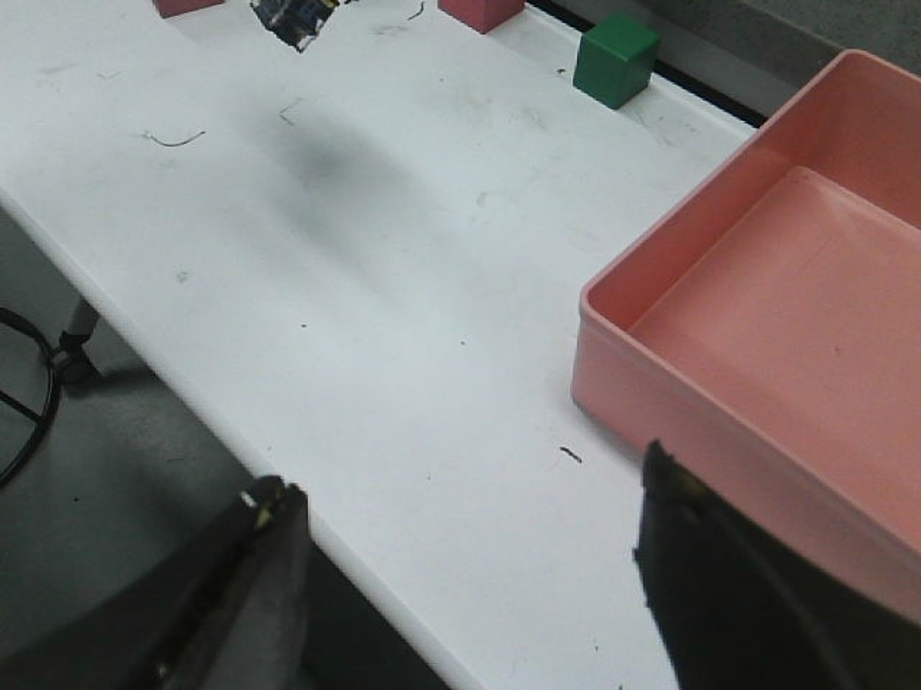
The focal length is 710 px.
1. Along the gripper's forward direction, how far do the fingertips have left to the pink bin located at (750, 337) in centimeters? Return JSON.
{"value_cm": 34.8}
2. Is the pink bin to the gripper's left or to its right? Return JSON.
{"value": "right"}
